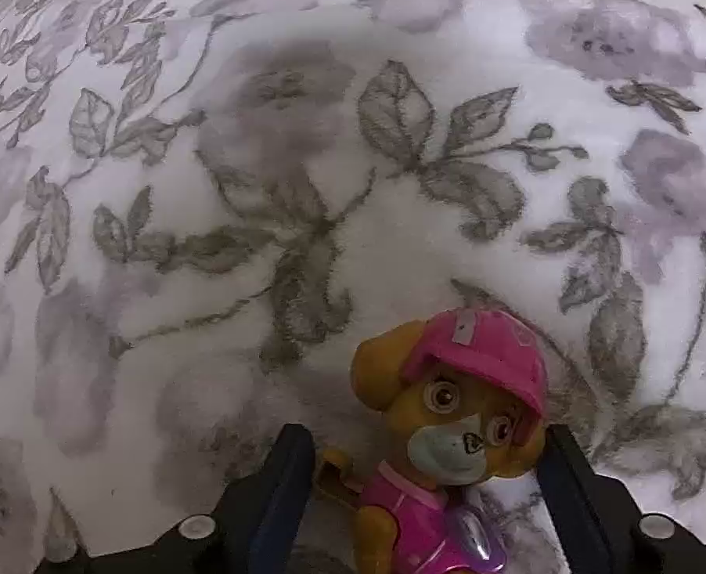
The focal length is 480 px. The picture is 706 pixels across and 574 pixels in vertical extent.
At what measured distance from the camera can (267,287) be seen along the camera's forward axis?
0.145 m

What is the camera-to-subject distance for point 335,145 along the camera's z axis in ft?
0.517

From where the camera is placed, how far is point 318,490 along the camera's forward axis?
0.119m

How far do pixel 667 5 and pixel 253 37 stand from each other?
18.8cm

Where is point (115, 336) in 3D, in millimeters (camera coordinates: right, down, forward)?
(-82, 16, 151)

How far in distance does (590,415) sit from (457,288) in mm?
51

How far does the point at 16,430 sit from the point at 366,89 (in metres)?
0.185

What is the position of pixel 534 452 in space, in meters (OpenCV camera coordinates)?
(0.038, 0.035, 0.092)

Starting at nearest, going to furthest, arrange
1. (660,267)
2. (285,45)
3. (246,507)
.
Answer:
(246,507) → (660,267) → (285,45)

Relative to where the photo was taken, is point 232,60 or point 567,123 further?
point 232,60

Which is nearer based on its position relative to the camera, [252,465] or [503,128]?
[252,465]

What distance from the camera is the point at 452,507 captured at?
0.091 metres

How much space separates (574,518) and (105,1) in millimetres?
349

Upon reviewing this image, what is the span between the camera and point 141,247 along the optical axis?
0.161 metres

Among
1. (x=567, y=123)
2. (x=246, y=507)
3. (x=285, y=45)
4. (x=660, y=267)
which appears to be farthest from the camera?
(x=285, y=45)

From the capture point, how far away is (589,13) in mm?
158

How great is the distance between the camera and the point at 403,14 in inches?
6.79

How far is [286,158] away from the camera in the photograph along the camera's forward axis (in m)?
0.160

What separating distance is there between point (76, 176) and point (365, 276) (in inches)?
5.57

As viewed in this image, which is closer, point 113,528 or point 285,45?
point 113,528

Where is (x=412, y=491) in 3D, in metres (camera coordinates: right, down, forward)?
(0.011, 0.042, 0.092)

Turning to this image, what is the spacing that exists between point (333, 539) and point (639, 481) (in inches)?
3.33

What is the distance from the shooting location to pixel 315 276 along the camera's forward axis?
0.469 feet
